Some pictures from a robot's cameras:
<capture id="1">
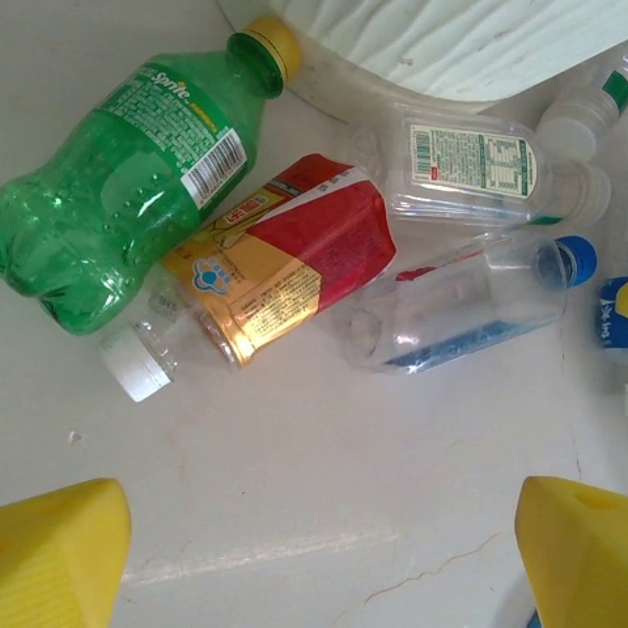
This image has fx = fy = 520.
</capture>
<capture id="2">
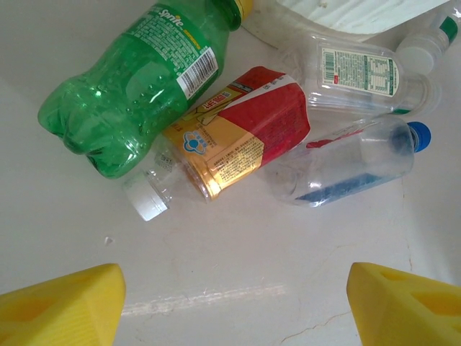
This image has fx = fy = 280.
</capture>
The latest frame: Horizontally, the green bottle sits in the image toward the left.
